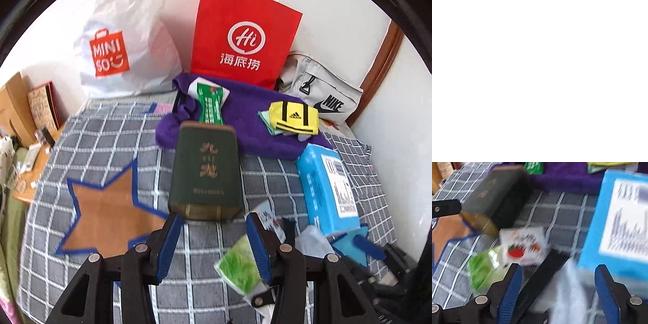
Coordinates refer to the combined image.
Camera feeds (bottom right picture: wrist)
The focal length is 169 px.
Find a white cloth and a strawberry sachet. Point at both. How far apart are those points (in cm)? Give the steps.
White cloth: at (568, 301), depth ~ 18.6 cm
Strawberry sachet: at (524, 246), depth ~ 22.5 cm
Difference across the image ~ 8.4 cm
Depth difference = 22.5 - 18.6 = 3.9 cm
Total distance = sqrt(difference across the image**2 + depth difference**2) = sqrt(8.4**2 + 3.9**2) = 9.3 cm
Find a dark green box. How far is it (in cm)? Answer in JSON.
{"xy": [497, 197], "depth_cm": 24.1}
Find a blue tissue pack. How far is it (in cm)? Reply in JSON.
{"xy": [628, 224], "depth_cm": 17.1}
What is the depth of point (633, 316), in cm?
6.6
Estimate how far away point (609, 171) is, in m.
0.232
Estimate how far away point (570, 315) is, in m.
0.175
